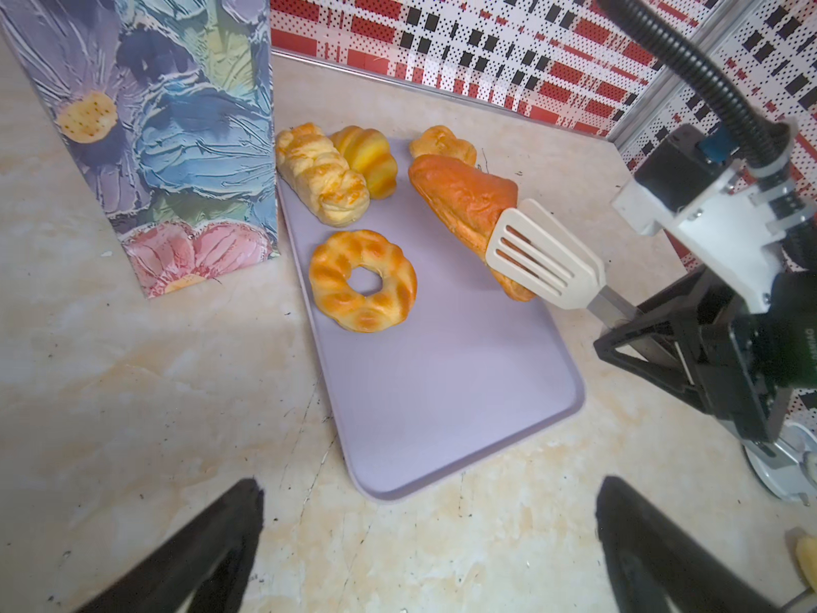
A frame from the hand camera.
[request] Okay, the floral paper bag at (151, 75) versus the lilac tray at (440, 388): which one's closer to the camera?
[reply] The floral paper bag, it seems.
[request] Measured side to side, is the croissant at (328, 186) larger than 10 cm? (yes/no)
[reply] no
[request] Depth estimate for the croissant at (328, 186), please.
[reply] Roughly 34.7 cm from the viewpoint.
